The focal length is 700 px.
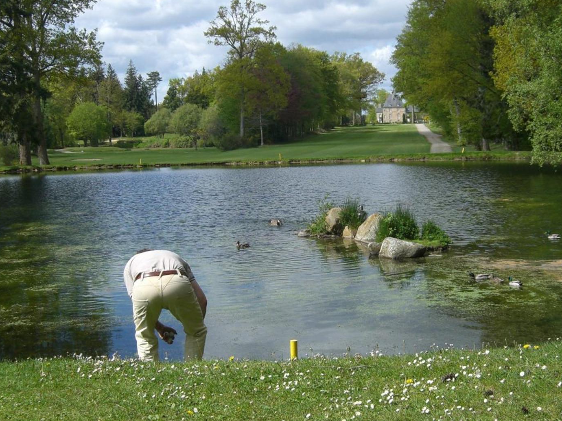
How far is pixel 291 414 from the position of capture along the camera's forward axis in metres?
7.39

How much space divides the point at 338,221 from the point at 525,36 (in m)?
21.6

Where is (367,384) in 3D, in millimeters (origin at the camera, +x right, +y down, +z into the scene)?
(1021, 2063, 8230)

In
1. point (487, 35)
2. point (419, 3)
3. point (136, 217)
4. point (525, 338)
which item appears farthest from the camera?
point (419, 3)

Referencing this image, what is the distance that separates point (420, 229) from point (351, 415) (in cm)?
1885

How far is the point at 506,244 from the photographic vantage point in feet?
74.7

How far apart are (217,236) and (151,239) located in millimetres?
2542

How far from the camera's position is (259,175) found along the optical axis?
56115 mm

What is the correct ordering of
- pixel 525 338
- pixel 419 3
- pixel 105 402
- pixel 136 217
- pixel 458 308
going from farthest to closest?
pixel 419 3
pixel 136 217
pixel 458 308
pixel 525 338
pixel 105 402

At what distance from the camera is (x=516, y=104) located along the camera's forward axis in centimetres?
4689

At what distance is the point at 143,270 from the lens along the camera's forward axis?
10055 millimetres

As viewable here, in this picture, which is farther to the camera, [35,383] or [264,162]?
[264,162]

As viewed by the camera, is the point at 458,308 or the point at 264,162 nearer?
the point at 458,308

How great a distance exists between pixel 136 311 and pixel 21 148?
2401 inches

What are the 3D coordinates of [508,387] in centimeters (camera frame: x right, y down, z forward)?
(250, 195, 765)

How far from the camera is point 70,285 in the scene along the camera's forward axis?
19.3 metres

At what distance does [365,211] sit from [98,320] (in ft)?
54.8

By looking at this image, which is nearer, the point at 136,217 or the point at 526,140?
the point at 136,217

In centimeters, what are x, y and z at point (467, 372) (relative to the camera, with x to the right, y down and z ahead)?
(224, 194, 832)

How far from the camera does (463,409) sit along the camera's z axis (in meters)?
7.07

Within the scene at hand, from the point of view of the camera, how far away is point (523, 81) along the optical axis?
43034 millimetres

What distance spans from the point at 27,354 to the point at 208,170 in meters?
51.1

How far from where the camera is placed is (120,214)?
34.5 m
